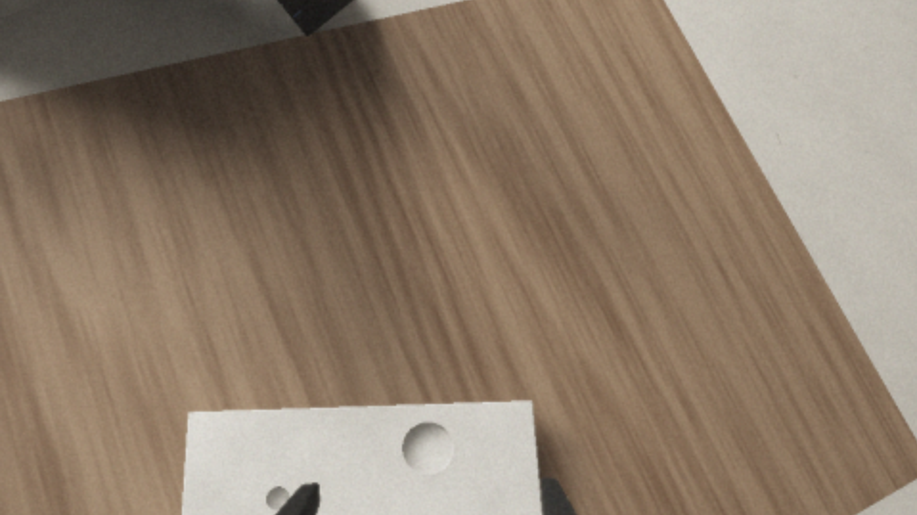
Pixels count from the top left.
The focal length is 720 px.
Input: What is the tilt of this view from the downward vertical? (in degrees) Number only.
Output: 24
